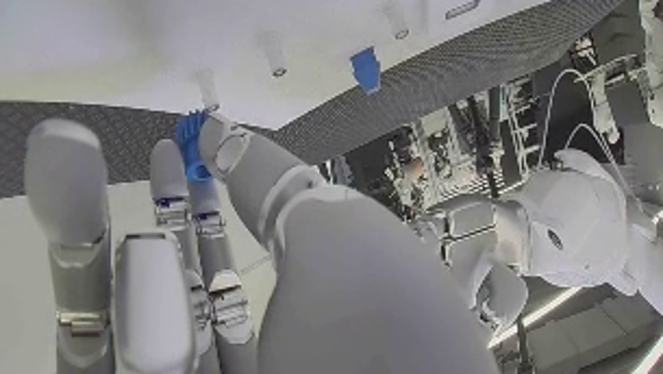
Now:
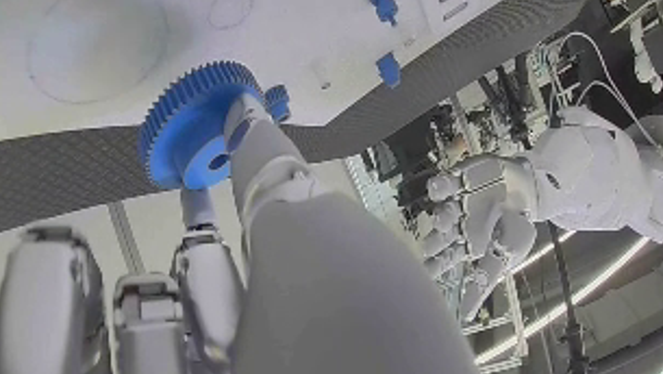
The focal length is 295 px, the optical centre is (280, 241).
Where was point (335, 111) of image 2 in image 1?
[294, 113]
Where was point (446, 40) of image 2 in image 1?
[437, 48]
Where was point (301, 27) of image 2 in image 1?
out of view
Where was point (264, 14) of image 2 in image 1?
out of view
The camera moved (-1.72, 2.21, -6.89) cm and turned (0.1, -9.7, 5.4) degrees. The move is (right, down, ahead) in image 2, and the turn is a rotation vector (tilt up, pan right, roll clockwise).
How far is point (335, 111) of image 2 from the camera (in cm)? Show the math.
In image 1: (294, 113)
Lens distortion: too large to triangulate
Depth ~ 35.6 cm
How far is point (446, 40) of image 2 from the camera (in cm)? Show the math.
In image 1: (437, 48)
Lens distortion: too large to triangulate
Depth ~ 28.0 cm
